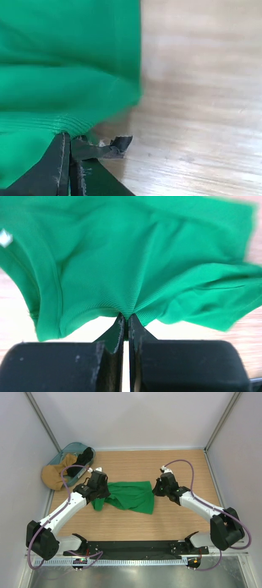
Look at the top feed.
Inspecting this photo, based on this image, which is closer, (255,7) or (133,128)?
(255,7)

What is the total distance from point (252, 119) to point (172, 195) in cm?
7.1

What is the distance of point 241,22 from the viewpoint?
0.679 feet

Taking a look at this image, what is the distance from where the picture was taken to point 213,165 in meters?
0.22

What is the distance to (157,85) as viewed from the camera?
22.1cm

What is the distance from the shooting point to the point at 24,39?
8.84 inches

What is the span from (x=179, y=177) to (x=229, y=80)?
0.228 ft

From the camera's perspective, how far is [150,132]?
225 millimetres

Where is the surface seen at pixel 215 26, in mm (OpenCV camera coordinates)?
(50, -43, 210)

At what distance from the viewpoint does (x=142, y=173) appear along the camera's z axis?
0.23 metres

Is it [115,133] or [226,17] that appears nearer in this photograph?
[226,17]

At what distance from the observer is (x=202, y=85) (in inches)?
8.48

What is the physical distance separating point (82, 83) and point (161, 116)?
2.20 inches

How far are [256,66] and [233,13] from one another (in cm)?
3.4

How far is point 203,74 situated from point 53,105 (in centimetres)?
9.7

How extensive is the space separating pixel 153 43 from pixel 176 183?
9.4 centimetres

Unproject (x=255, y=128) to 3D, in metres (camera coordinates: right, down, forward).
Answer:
(0.074, 0.019, 0.212)

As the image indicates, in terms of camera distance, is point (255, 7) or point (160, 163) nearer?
point (255, 7)

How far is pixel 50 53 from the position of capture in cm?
22.5

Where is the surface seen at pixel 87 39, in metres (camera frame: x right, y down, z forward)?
(-0.030, -0.039, 0.222)

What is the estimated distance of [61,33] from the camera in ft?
0.73
